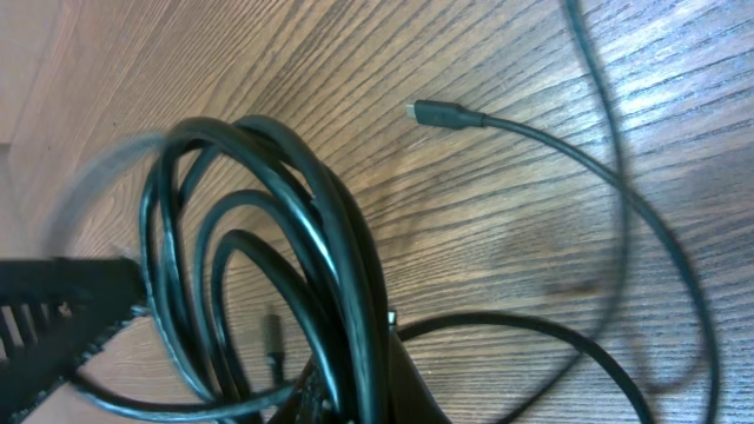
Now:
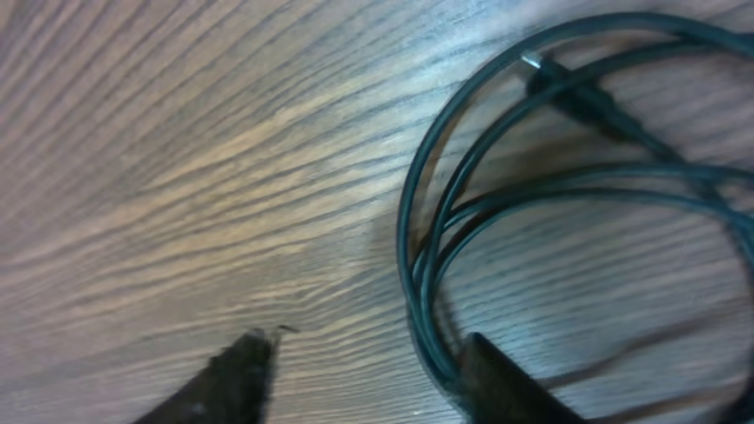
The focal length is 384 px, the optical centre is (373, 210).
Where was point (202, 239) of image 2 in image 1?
[532, 170]
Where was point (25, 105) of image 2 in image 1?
[353, 55]
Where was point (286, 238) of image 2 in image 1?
[664, 159]
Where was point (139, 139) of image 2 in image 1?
[473, 67]
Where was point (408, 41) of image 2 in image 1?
out of view
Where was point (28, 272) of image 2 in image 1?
hidden
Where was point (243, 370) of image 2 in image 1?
on the gripper
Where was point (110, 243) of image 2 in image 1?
[412, 183]
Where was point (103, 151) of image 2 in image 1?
[426, 86]
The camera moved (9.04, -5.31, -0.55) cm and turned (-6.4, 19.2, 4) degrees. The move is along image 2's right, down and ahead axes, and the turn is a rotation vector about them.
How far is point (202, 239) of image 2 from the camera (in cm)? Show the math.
Match in image 1: (532, 170)
Lens distortion: small
Corrected for the turn = (532, 170) rotated by (6.4, -19.2, -4) degrees = (392, 124)
Parallax in x = 392 - 202 = 190 px
Pixels from centre = 392 - 373 = 19 px
Depth = (focal length * move right - pixels from centre * move ahead) / parallax = (384 * 9.04 - 19 * (-0.55)) / 190 = (3471.36 - (-10.45)) / 190 = 3481.81 / 190 = 18.3 cm
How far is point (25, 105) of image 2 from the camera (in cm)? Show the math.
Match in image 1: (353, 55)
Lens distortion: small
Corrected for the turn = (353, 55) rotated by (6.4, -19.2, -4) degrees = (197, -7)
Parallax in x = 197 - 25 = 172 px
Pixels from centre = 197 - 373 = -176 px
Depth = (focal length * move right - pixels from centre * move ahead) / parallax = (384 * 9.04 - (-176) * (-0.55)) / 172 = (3471.36 - 96.8) / 172 = 3374.56 / 172 = 19.6 cm
